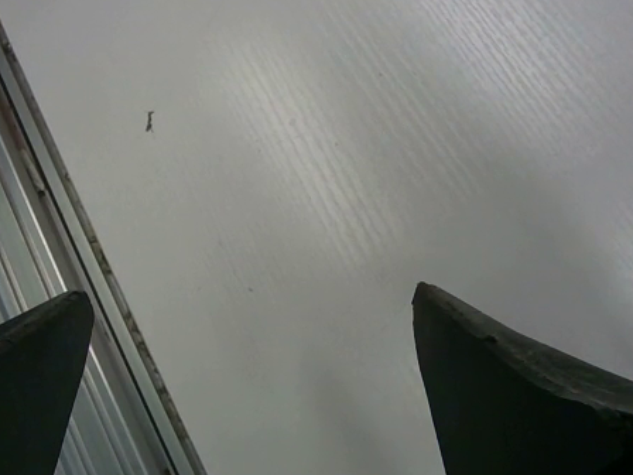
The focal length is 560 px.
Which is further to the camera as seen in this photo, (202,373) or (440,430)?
(202,373)

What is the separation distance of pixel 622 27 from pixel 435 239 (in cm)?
10.7

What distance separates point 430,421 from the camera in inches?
9.83

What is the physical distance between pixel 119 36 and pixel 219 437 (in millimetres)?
238

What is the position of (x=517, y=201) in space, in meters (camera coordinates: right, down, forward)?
(0.082, -0.015, 0.234)

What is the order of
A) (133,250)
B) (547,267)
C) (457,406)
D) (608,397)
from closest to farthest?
(608,397)
(457,406)
(547,267)
(133,250)

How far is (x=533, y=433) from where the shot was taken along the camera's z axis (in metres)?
0.085

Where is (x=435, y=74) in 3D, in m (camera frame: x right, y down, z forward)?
(0.052, -0.071, 0.247)

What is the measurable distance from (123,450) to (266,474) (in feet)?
0.321

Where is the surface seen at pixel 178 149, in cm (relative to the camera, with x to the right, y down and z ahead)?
(-7.7, -4.9, 30.5)

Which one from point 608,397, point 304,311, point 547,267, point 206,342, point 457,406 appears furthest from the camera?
point 206,342

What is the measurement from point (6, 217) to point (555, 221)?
13.27 inches

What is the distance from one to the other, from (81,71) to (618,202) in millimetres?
299

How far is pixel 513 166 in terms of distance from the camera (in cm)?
23.4

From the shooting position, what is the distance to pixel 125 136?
321mm

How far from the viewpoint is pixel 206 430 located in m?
0.299

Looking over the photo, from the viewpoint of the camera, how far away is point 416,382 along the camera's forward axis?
0.827 ft

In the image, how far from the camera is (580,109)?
224mm

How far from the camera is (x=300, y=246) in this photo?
27.5 centimetres

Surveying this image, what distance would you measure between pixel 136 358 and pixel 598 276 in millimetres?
242

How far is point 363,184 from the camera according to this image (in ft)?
0.856

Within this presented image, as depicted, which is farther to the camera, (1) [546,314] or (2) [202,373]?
(2) [202,373]

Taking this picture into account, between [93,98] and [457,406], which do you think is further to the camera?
[93,98]
